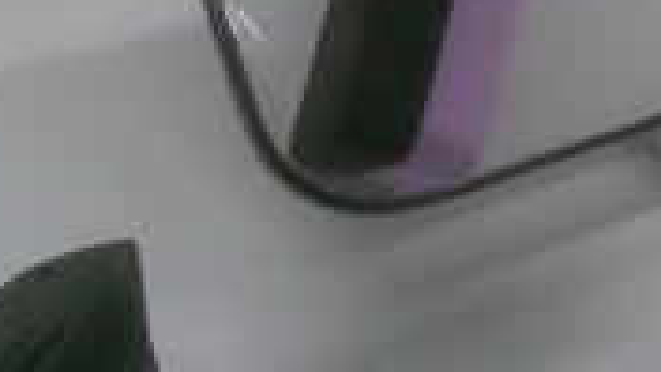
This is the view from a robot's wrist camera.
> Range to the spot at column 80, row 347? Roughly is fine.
approximately 8cm
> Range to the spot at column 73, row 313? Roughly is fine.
approximately 8cm
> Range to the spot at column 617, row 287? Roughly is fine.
approximately 21cm
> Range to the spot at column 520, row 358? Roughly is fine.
approximately 19cm
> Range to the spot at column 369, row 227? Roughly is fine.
approximately 23cm
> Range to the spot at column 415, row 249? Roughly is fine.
approximately 22cm
